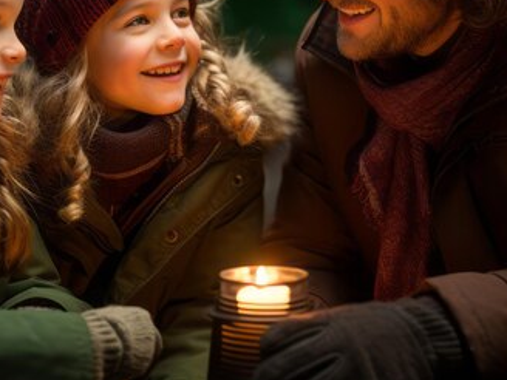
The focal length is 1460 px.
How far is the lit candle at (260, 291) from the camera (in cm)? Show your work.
Endpoints: (236, 291), (291, 291)
Physical span ≈ 11.8 cm
Span in pixels = 291 - 236 = 55 px
Depth = focal length × physical span / span in pixels = 1460 × 11.8 / 55 = 313.2 cm
